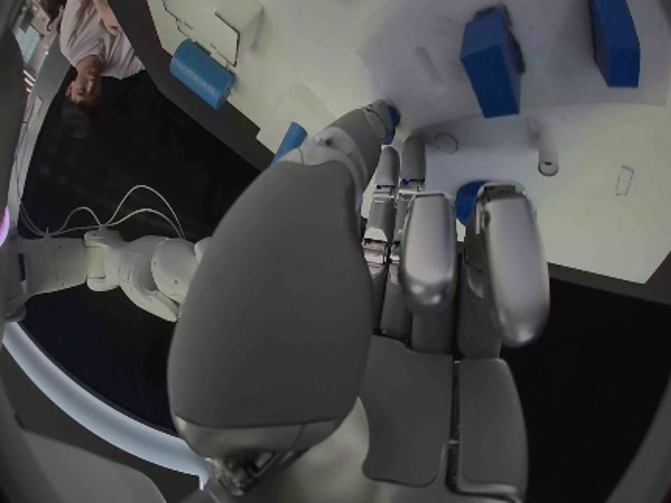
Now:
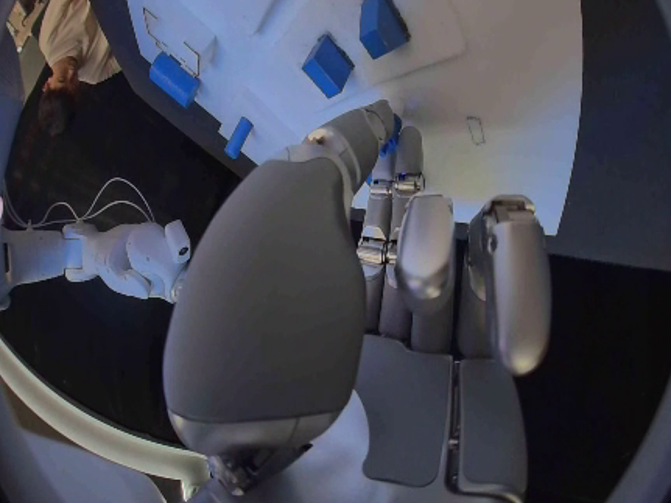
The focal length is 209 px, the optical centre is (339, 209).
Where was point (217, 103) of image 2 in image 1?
[256, 105]
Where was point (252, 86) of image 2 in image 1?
[313, 82]
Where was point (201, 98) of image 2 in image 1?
[236, 98]
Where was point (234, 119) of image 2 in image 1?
[282, 125]
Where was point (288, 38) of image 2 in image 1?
[409, 4]
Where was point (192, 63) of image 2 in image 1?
[227, 47]
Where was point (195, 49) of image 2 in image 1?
[232, 23]
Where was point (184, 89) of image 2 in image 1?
[215, 86]
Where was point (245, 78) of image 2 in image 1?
[302, 71]
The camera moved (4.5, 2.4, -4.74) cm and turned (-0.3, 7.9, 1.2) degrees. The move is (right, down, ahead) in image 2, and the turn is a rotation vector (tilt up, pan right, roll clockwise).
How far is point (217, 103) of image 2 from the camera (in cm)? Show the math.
Same point in image 1: (256, 105)
Lens distortion: too large to triangulate
Depth ≈ 23.7 cm
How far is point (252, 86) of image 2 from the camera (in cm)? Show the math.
Same point in image 1: (313, 82)
Lens distortion: too large to triangulate
Depth ≈ 17.7 cm
